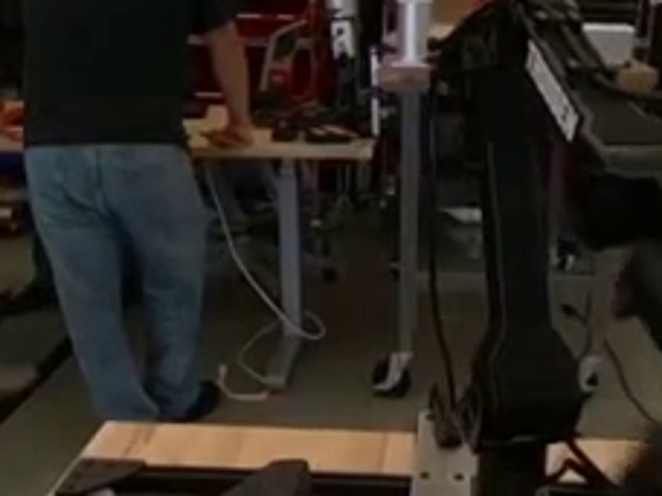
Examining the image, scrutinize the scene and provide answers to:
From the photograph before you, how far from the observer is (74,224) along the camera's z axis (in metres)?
2.270

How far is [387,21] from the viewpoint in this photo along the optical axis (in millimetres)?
2813

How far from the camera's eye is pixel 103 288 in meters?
2.344

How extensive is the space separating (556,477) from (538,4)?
401mm

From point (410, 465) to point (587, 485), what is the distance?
0.528 ft

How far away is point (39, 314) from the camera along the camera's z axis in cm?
367.7

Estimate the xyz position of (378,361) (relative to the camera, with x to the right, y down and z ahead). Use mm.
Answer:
(166, 381, 3128)

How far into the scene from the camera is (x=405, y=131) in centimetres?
294.9

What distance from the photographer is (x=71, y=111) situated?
2.176m

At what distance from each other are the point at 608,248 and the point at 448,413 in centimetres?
42.1

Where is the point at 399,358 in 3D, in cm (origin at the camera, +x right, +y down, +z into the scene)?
(22.5, 35.8, 301.4)

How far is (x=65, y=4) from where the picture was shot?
2.133 metres

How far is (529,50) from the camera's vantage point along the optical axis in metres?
0.632

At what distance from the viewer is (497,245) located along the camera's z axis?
703mm

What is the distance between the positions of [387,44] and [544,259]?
2.210m

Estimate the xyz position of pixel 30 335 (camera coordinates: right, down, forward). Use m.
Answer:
(-1.070, 0.322, 3.486)
